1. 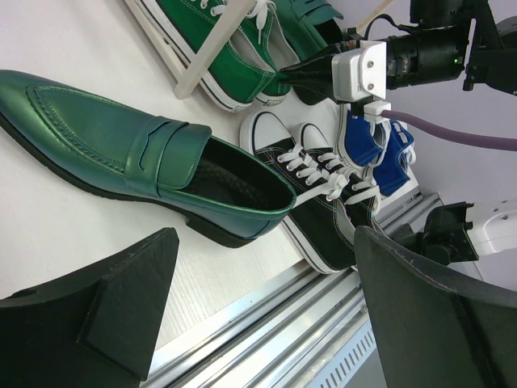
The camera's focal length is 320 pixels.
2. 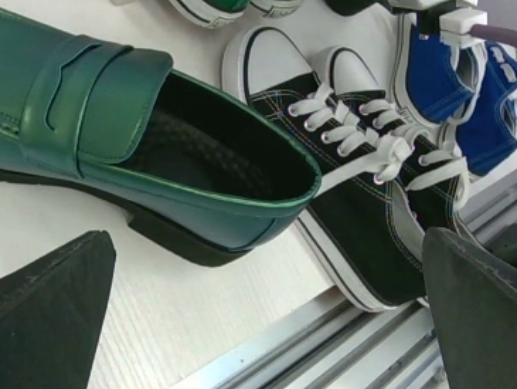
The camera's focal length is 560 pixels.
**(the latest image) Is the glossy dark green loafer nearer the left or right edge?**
Left.

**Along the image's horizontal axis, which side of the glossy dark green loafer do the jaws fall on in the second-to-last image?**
Right.

